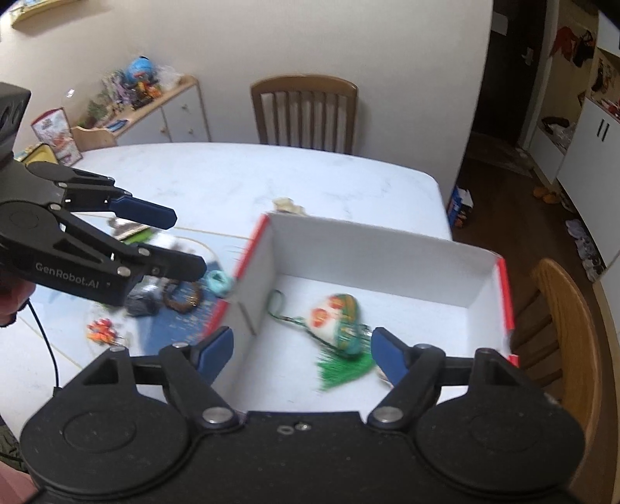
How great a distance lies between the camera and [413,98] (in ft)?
3.342

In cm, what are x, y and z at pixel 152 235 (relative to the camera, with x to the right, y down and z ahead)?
(-27.2, -5.3, 46.5)

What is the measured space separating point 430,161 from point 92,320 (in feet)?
4.612

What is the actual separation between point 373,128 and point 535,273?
3.300 ft

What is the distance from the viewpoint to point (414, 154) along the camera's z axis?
1228 mm

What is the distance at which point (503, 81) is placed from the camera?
1.798 m

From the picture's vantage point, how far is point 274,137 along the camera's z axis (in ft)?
4.093

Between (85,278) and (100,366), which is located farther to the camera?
(85,278)

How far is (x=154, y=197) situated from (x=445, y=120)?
1177 millimetres

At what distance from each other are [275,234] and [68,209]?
233 mm

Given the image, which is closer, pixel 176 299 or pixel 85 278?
pixel 85 278

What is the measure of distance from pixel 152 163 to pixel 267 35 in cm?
79.6

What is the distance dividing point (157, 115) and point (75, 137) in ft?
1.179

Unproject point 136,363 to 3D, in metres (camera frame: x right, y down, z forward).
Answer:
(-0.053, 0.031, 0.076)

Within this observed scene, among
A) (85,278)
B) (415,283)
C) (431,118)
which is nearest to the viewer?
(85,278)

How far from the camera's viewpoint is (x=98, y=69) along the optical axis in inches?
32.18

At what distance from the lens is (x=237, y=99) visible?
1.196 meters

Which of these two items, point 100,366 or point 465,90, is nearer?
point 100,366

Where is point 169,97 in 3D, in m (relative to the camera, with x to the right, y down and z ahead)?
(-0.582, -0.722, 0.993)

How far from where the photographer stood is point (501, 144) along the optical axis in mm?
2176

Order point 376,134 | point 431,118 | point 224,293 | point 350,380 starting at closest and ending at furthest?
point 350,380, point 224,293, point 431,118, point 376,134

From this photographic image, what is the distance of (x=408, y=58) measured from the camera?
887mm

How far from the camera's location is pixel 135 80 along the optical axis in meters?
0.982
